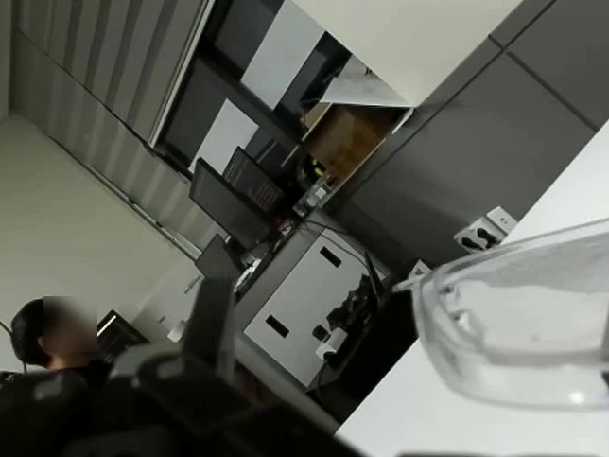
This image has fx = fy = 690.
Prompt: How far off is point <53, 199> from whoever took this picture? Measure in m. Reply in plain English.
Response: The camera sees point <53, 199> at a depth of 5.241 metres.

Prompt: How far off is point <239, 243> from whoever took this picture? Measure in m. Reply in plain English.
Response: The camera sees point <239, 243> at a depth of 3.007 metres.

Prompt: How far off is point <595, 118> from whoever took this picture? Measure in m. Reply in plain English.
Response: The camera sees point <595, 118> at a depth of 1.866 metres.

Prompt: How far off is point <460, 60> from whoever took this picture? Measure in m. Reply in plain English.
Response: The camera sees point <460, 60> at a depth of 2.025 metres.

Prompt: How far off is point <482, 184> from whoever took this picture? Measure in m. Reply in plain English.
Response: The camera sees point <482, 184> at a depth of 2.246 metres.

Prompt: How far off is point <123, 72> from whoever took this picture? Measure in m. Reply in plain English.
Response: The camera sees point <123, 72> at a depth of 4.105 metres.

